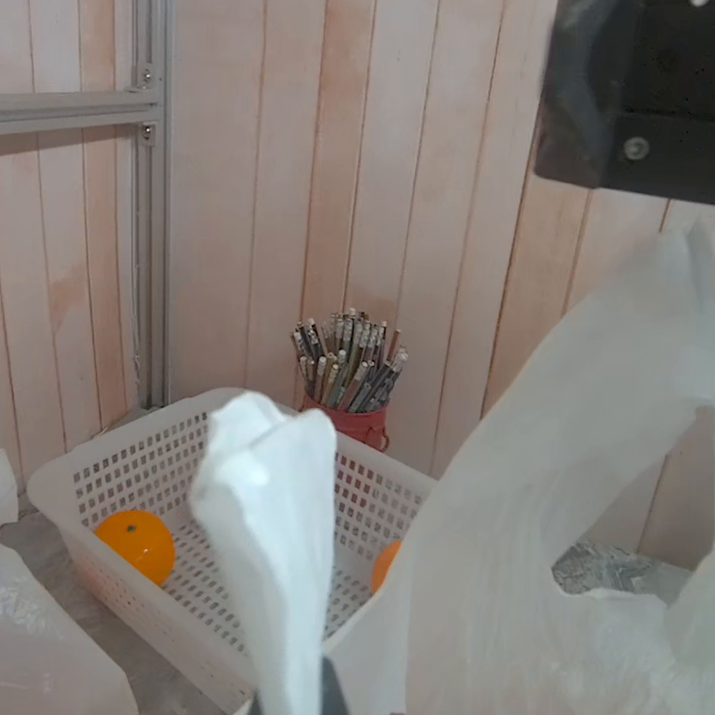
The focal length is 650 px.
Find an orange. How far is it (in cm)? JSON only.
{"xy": [138, 535], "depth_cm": 55.4}
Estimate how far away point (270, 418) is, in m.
0.090
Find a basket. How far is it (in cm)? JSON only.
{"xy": [124, 470], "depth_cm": 61.3}
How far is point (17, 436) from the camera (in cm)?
69.8
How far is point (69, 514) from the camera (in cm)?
51.2
